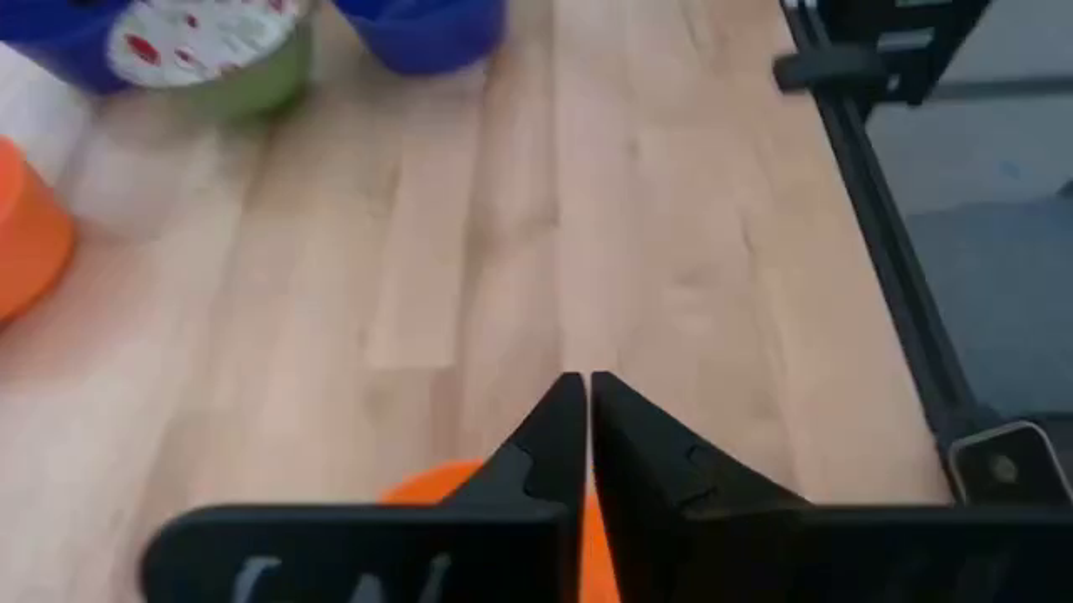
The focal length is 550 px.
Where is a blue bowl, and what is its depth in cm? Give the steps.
Pixel: (426, 36)
Opposite edges: (362, 37), (502, 37)
Span in the image = 502 - 362 = 140 px
True span: about 8.8 cm
Depth = focal length * true span / span in the image = 550 * 8.8 / 140 = 34.6 cm
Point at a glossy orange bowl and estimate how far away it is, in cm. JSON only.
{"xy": [36, 220], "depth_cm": 28.7}
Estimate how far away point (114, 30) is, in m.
0.323
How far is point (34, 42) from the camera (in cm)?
34.9
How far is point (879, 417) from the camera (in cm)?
22.8
